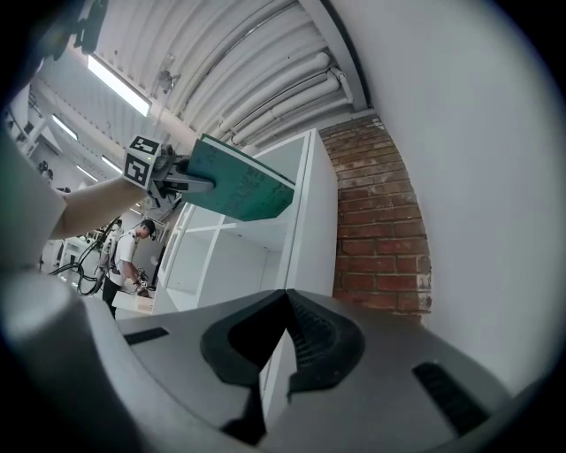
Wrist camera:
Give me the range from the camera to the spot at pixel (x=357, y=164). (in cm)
58.4 cm
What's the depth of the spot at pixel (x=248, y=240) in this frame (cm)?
44.8 cm
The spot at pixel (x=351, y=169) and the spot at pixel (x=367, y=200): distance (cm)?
20.7 cm
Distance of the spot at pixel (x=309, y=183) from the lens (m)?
0.267 m
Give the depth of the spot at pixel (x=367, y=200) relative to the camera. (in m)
0.485 m
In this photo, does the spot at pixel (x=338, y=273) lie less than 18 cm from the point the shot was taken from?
no
